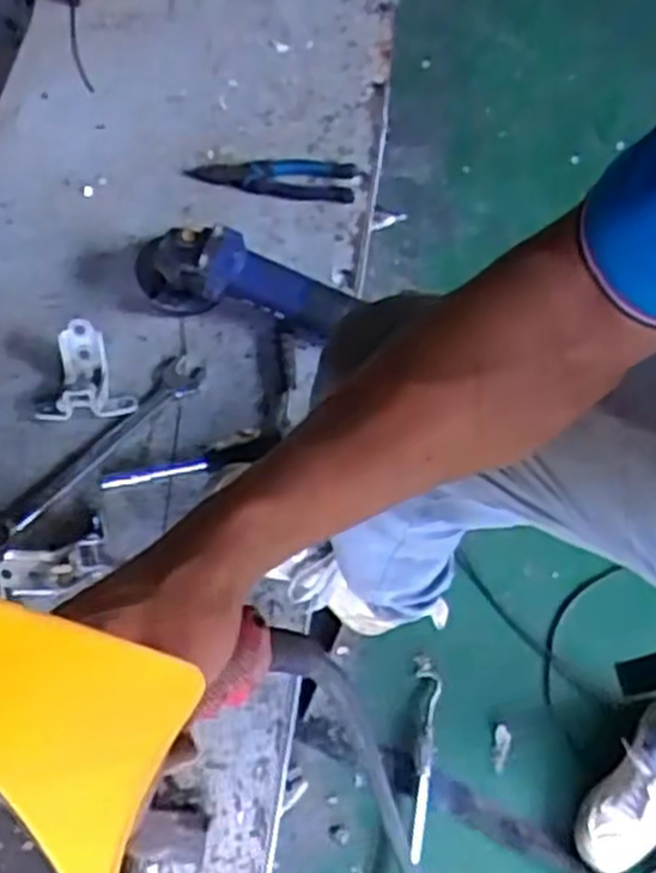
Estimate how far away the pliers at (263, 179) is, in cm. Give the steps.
Edges: (188, 169), (351, 180)
Actual size parallel to the image plane ≈ 20.2 cm
Size in pixels = √((351 − 188)² + (180 − 169)²) = 163 px
Focal length ≈ 880 px
Depth = focal length × actual size / size in pixels = 880 × 20.2 / 163 = 109.1 cm
